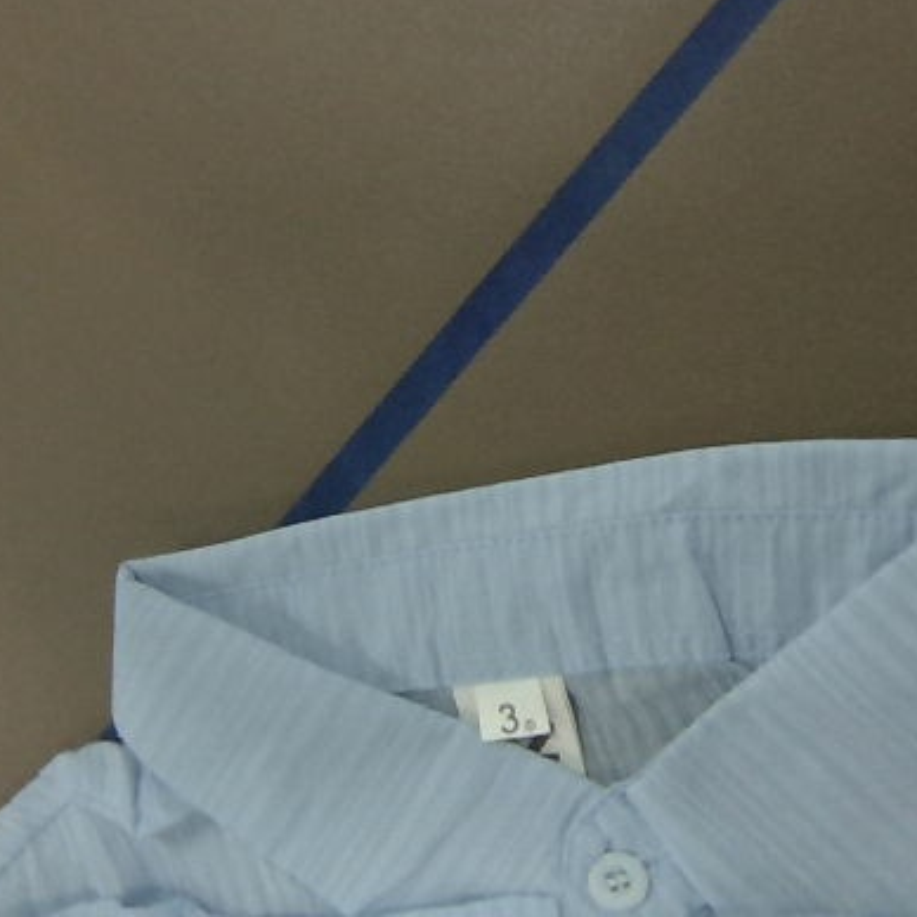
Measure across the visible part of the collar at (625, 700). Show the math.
Actual size ≈ 7.9 cm
Endpoints: (625, 462), (625, 847)
Apparent size = 847 - 462 = 385 px
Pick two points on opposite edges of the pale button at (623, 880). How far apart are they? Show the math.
Actual size ≈ 1.2 cm
Endpoints: (589, 880), (648, 880)
Apparent size = 648 - 589 = 59 px
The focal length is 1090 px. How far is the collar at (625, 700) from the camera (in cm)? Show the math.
Depth = focal length × actual size / apparent size = 1090 × 7.9 / 385 = 22.4 cm
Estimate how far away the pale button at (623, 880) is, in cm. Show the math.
Depth = focal length × actual size / apparent size = 1090 × 1.2 / 59 = 22.2 cm
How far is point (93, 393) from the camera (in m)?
0.267
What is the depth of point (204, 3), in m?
0.256
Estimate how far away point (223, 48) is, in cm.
25.4
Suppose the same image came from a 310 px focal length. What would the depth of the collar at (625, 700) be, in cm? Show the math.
Depth = focal length × actual size / apparent size = 310 × 7.9 / 385 = 6.4 cm
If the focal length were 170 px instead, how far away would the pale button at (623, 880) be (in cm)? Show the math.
Depth = focal length × actual size / apparent size = 170 × 1.2 / 59 = 3.5 cm
